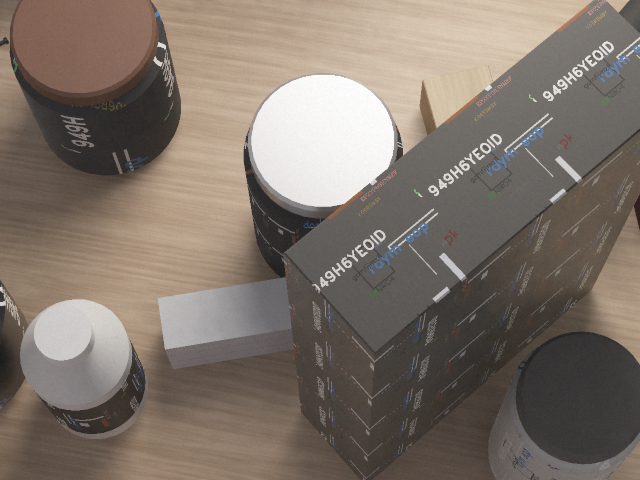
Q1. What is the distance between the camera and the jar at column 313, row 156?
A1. Roughly 845 mm.

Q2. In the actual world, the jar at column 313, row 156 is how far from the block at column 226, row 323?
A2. Best guess: 126 mm.

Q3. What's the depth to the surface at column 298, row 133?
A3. Around 849 mm.

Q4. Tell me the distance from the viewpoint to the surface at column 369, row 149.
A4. It's 845 mm away.

